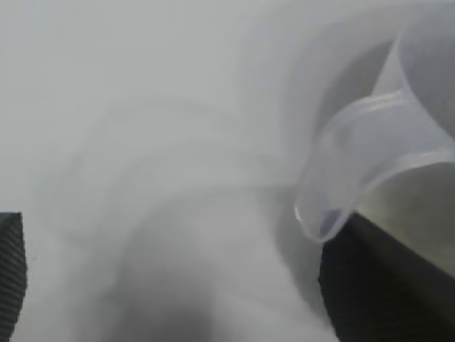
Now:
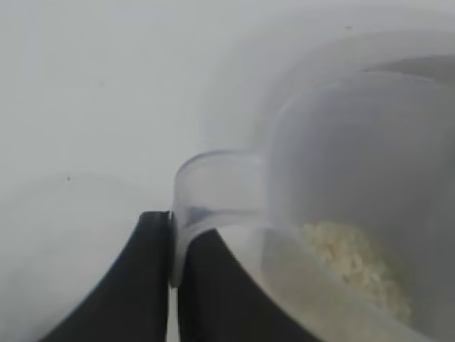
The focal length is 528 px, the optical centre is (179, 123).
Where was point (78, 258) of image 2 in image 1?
[94, 183]
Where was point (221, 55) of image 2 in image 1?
[249, 3]
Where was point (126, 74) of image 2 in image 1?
[152, 13]
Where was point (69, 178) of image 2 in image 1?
[89, 108]
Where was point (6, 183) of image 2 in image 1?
[27, 107]
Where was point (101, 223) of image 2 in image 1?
[119, 153]
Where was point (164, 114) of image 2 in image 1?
[188, 55]
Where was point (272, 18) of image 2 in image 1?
out of view
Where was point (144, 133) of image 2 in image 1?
[167, 71]
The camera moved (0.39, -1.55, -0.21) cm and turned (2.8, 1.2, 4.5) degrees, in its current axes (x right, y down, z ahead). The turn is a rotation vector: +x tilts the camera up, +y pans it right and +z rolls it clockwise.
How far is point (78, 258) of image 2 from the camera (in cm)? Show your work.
Match in image 1: (94, 183)
Lens distortion: small
Without the rotation = (94, 183) rotated by (-2.8, -1.2, -4.5) degrees = (88, 217)
Parallax in y = 217 - 258 = -41 px
Pixels from centre = 217 - 123 = 94 px
Depth = (focal length * move down - pixels from centre * move ahead) / parallax = (528 * (-1.55) - 94 * (-0.21)) / (-41) = (-818.4 - (-19.74)) / (-41) = -798.66 / (-41) = 19.5 cm
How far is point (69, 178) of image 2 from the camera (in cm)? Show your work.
Match in image 1: (89, 108)
Lens distortion: small
Without the rotation = (89, 108) rotated by (-2.8, -1.2, -4.5) degrees = (78, 141)
Parallax in y = 141 - 178 = -37 px
Pixels from centre = 141 - 123 = 18 px
Depth = (focal length * move down - pixels from centre * move ahead) / parallax = (528 * (-1.55) - 18 * (-0.21)) / (-37) = (-818.4 - (-3.78)) / (-37) = -814.62 / (-37) = 22.0 cm
